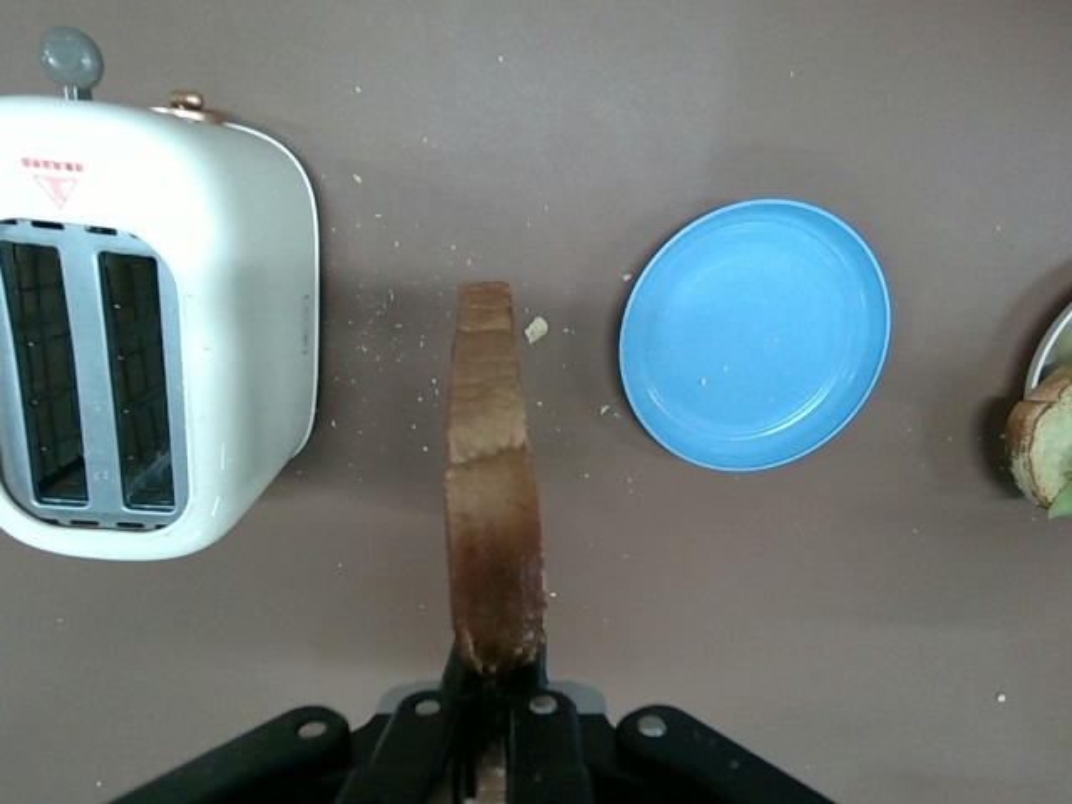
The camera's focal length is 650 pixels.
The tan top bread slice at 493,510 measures 1.8 cm across.
